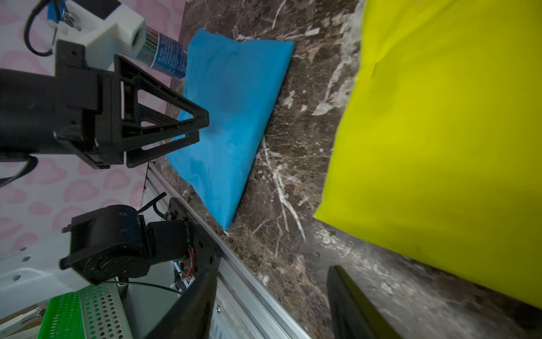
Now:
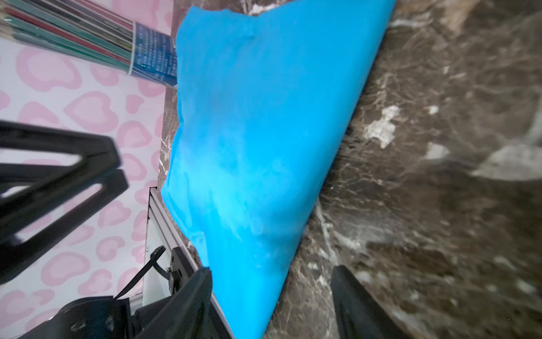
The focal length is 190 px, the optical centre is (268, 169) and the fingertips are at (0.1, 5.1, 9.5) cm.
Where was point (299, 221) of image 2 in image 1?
[254, 142]
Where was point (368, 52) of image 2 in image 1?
[282, 67]
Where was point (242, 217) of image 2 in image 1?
[226, 147]
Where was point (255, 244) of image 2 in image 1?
[231, 160]
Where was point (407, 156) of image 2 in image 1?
[296, 111]
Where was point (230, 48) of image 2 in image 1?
[224, 58]
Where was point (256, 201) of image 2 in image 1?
[233, 138]
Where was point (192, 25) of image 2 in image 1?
[200, 41]
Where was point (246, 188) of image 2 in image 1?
[228, 132]
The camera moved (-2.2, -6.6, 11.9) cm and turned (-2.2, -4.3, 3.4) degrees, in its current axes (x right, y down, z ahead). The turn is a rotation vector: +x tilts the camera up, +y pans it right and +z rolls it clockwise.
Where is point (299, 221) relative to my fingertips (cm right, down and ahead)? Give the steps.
Same point in image 1: (254, 142)
Lens distortion: small, but non-square pixels can throw off triangulation
Depth by eye ≈ 11.9 cm
Right of the camera ≈ 1.9 cm
Down from the camera ≈ 3.0 cm
Offset = (right, down, depth) - fingertips = (1.9, 3.0, 11.9) - (0.1, 5.1, 9.5) = (1.8, -2.1, 2.4) cm
Is that point where the fingertips would close? no
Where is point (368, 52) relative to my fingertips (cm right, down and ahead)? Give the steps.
Same point in image 1: (282, 67)
Lens distortion: small
Without the rotation = (282, 67) rotated by (2.2, 4.3, -3.4) degrees = (290, 56)
Shift in x = 290 - 368 = -78 px
Pixels from centre = 290 - 268 = 22 px
Depth = (focal length × move right - pixels from centre × move ahead) / shift = (190 × (-2.2) - 22 × 11.9) / (-78) = (-418 - 261.8) / (-78) = -679.8 / (-78) = 8.7 cm
Right of the camera ≈ 4.6 cm
Down from the camera ≈ -5.0 cm
Offset = (right, down, depth) - fingertips = (4.6, -5.0, 8.7) - (0.1, 5.1, 9.5) = (4.5, -10.1, -0.8) cm
Is that point where the fingertips would close? no
